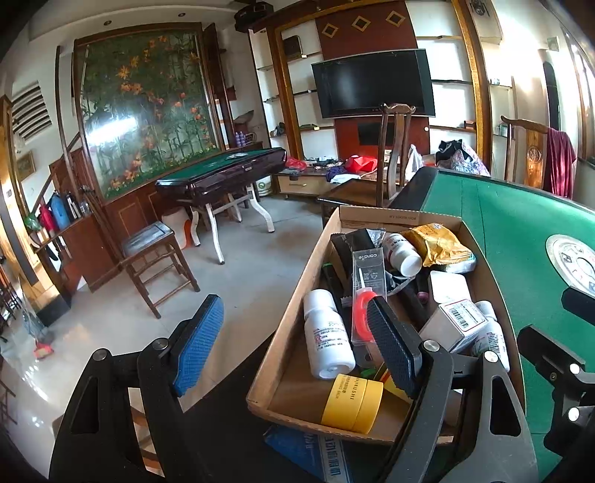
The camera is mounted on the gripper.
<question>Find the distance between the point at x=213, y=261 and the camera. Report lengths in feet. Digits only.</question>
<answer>6.2</answer>
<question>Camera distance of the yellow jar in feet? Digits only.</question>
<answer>0.4</answer>
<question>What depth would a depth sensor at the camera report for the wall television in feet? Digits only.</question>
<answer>5.8</answer>
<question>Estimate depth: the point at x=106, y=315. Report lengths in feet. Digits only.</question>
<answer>4.6</answer>
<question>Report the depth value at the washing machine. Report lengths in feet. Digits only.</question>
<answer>not found</answer>
